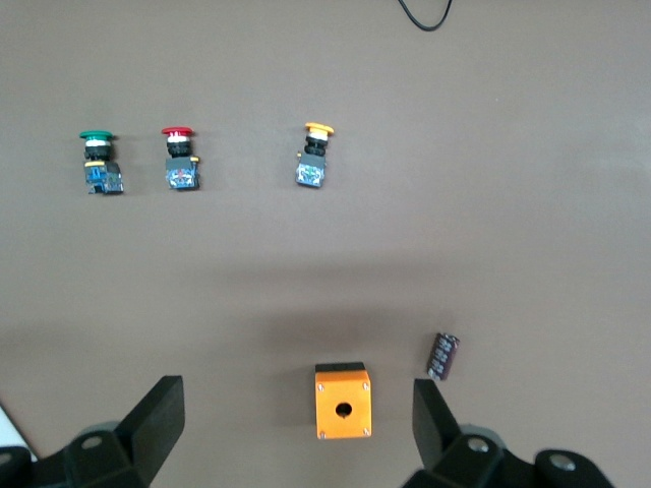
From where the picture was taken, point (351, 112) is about 53.6 centimetres away.
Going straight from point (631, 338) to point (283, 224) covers 55.4 centimetres.
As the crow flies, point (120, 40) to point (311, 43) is 25.0 centimetres.
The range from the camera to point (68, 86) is 51.4 centimetres.
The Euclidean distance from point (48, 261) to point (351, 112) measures 46.6 centimetres.
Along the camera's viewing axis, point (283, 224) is 54.9 centimetres out.
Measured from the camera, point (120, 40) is 51.0 centimetres away.
